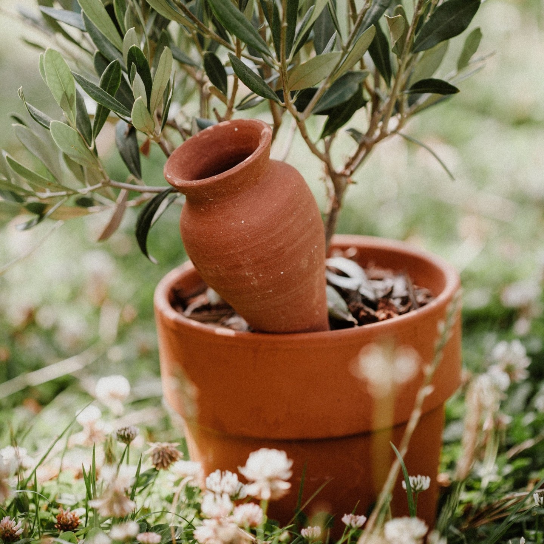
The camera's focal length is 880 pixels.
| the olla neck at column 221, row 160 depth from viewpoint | 511 millimeters |
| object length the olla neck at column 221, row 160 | 63 millimeters |
